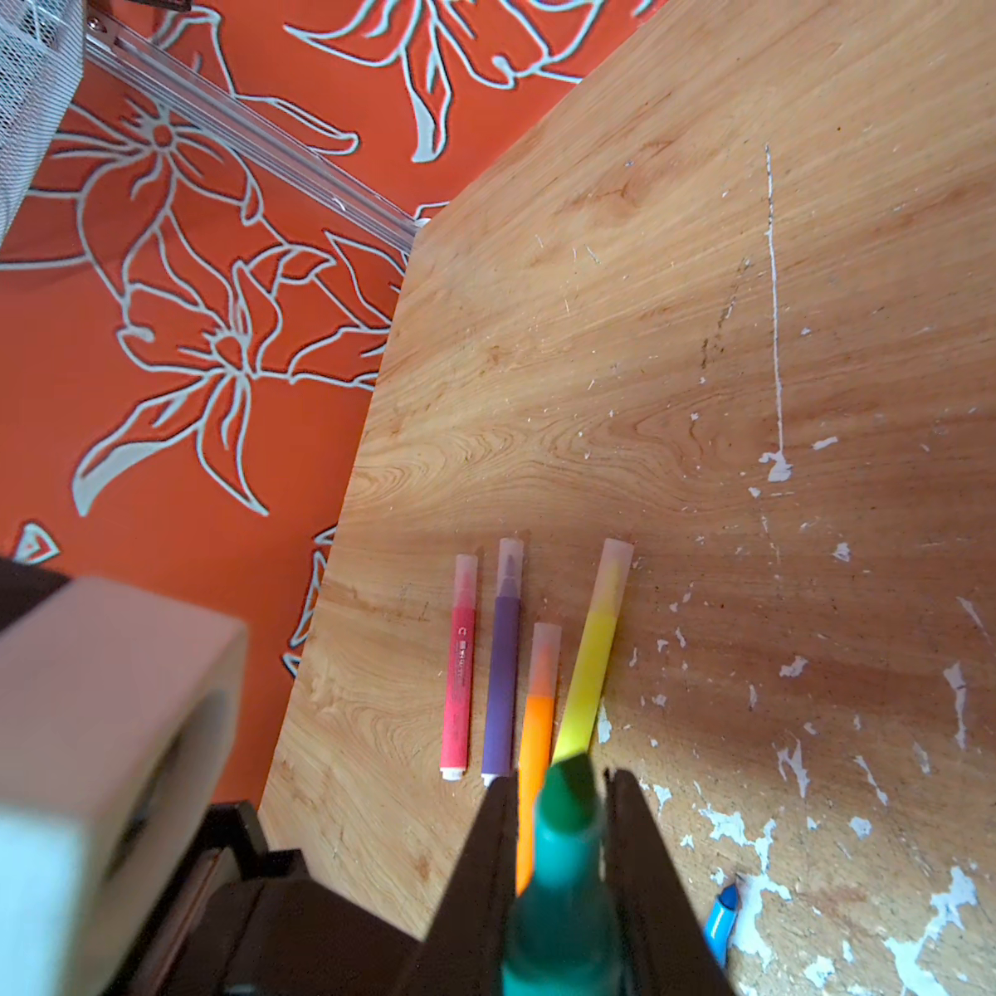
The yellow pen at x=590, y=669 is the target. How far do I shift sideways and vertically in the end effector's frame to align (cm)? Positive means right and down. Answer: [1.1, 11.3]
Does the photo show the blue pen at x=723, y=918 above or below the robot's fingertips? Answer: below
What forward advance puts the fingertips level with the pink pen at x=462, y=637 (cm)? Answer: 23.1
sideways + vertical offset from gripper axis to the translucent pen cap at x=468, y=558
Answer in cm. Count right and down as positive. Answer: [-7.2, 13.3]
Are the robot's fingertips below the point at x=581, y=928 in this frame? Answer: no
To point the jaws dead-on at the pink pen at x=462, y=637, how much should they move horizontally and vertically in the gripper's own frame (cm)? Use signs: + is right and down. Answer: [-7.2, 16.5]
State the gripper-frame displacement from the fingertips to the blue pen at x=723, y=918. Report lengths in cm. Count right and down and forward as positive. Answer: [5.5, 12.8, 5.1]
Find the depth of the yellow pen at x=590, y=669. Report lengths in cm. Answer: 27.9
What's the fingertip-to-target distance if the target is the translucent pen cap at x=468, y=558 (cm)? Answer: 31.1
